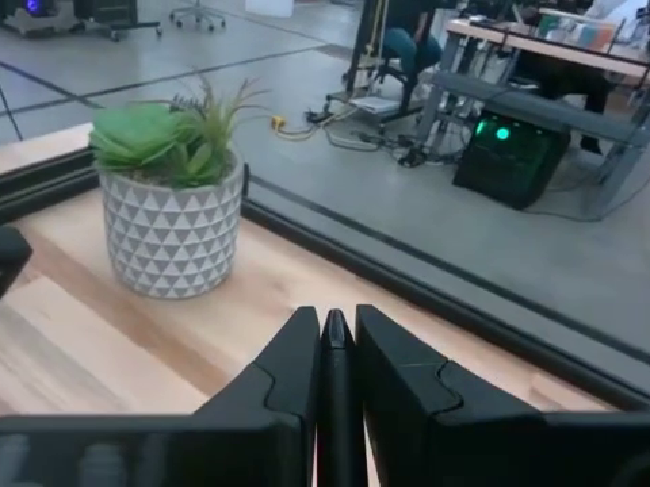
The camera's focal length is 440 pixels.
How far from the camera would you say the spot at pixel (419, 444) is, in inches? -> ~2.6 inches
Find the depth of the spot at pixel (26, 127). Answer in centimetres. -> ~256.3 centimetres
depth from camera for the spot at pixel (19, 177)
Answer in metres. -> ~0.518 metres
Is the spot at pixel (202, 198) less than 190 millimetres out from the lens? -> No
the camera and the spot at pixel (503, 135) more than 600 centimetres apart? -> No
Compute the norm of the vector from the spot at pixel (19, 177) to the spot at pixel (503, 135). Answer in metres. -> ~2.666 metres
